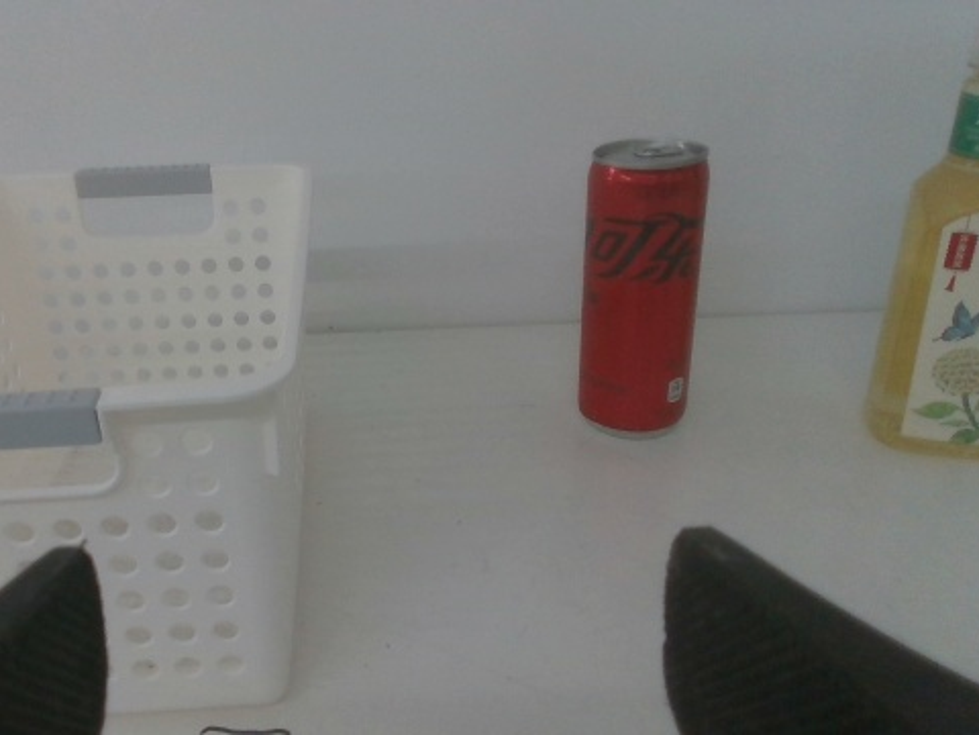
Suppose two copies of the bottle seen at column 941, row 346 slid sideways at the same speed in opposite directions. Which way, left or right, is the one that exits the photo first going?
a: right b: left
a: right
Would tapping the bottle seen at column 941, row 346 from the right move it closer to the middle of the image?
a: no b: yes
b: yes
